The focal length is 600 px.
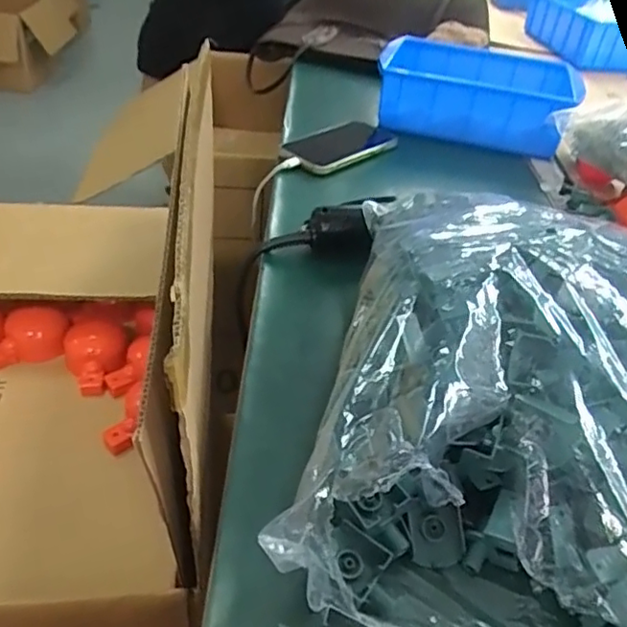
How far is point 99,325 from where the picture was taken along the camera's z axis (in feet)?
1.955

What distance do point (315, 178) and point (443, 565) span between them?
1.500 ft

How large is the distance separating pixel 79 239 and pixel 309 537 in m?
0.612

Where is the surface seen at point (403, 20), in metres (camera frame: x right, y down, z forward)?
(0.172, -0.562, 1.160)

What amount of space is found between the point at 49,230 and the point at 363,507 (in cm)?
59.9

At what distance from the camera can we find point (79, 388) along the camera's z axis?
57.7 cm

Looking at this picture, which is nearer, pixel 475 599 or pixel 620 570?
pixel 620 570

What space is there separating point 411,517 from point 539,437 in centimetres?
7.8

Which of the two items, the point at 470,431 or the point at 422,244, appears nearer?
the point at 470,431

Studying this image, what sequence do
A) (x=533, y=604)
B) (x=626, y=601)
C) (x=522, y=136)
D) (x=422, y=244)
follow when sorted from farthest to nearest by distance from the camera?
(x=522, y=136) → (x=422, y=244) → (x=533, y=604) → (x=626, y=601)

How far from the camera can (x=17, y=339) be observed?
1.955 ft

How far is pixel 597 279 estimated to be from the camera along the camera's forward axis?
0.344 meters

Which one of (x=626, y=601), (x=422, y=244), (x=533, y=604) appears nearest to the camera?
(x=626, y=601)

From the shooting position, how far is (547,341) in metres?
0.309

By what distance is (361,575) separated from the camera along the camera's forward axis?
286mm

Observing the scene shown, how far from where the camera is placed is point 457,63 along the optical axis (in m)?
0.839

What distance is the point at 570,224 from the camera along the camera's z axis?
1.264 ft

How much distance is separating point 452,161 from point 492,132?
0.057 m

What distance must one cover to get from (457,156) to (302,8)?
1.604ft

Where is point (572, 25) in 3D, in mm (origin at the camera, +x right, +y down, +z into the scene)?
(484, -538, 1128)

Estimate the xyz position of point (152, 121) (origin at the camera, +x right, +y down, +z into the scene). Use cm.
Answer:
(-31.2, -37.3, 117.3)

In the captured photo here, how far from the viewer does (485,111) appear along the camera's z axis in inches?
28.66
